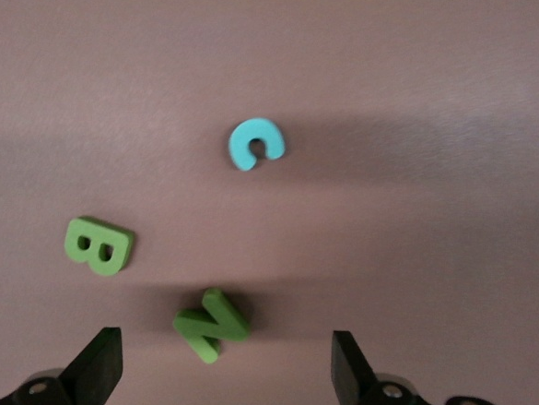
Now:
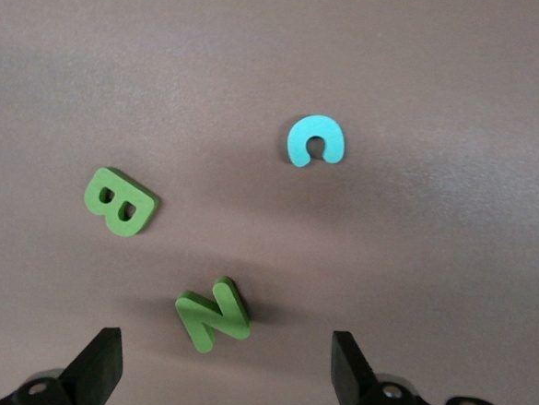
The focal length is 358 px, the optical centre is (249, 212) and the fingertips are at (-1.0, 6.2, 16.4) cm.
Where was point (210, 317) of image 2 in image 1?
[208, 329]
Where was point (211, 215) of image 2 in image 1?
[183, 235]
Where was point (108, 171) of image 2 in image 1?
[79, 220]
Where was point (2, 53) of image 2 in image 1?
out of view
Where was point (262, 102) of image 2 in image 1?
[199, 121]
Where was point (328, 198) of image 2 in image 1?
[284, 192]
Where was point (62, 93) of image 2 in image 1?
[22, 163]
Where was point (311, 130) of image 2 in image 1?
[249, 134]
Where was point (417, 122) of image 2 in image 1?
[346, 99]
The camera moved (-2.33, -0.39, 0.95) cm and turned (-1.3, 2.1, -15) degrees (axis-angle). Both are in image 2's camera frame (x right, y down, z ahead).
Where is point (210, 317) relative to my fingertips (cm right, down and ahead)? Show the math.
Match in image 1: (208, 329)
Lens distortion: small
Corrected for the turn = (208, 329) rotated by (1.3, -2.1, 15) degrees = (167, 305)
Shift in x = 167 - 210 = -43 px
Pixels from centre = 167 - 249 = -82 px
Depth = (focal length * move right - pixels from centre * move ahead) / shift = (358 * (-2.33) - (-82) * 0.95) / (-43) = (-834.14 - (-77.9)) / (-43) = -756.24 / (-43) = 17.6 cm
Right of the camera = (x - centre x) * depth / focal length = (210 - 249) * 17.6 / 358 = -1.9 cm
Down from the camera = (y - centre y) * depth / focal length = (317 - 212) * 17.6 / 358 = 5.2 cm
Offset = (right, down, depth) - fingertips = (-1.9, 5.2, 17.6) - (-1.0, 6.2, 16.4) = (-0.9, -1.0, 1.2) cm
Between the fingers? maybe
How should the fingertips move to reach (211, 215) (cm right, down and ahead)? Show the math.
Match in image 1: (183, 235)
Lens distortion: small
Corrected for the turn = (183, 235) rotated by (1.3, -2.1, 15) degrees = (167, 207)
Shift in x = 167 - 211 = -44 px
Pixels from centre = 167 - 249 = -82 px
Depth = (focal length * move right - pixels from centre * move ahead) / shift = (358 * (-2.33) - (-82) * 0.95) / (-44) = (-834.14 - (-77.9)) / (-44) = -756.24 / (-44) = 17.2 cm
Right of the camera = (x - centre x) * depth / focal length = (211 - 249) * 17.2 / 358 = -1.8 cm
Down from the camera = (y - centre y) * depth / focal length = (215 - 212) * 17.2 / 358 = 0.1 cm
Offset = (right, down, depth) - fingertips = (-1.8, 0.1, 17.2) - (-1.0, 6.2, 16.4) = (-0.8, -6.1, 0.8) cm
Between the fingers? no
